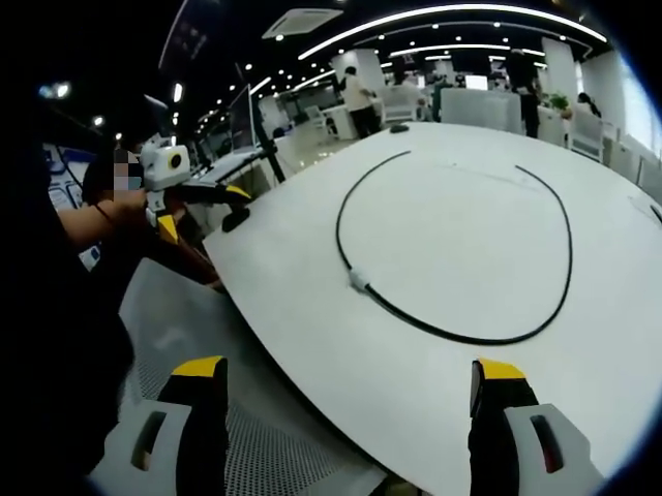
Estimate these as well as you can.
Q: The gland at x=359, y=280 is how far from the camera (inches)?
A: ~11.3 inches
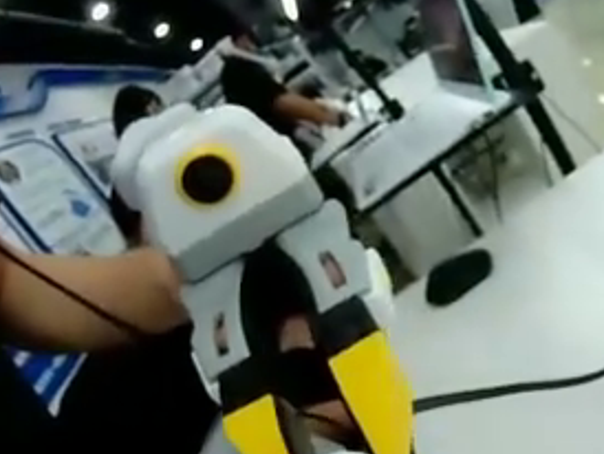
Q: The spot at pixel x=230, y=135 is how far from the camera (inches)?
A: ~6.7 inches
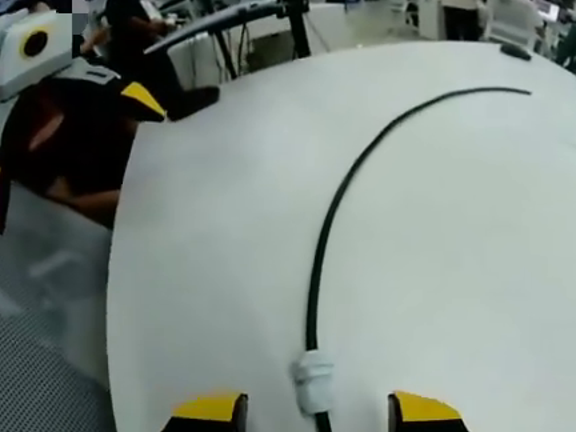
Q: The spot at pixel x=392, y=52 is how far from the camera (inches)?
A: ~19.6 inches
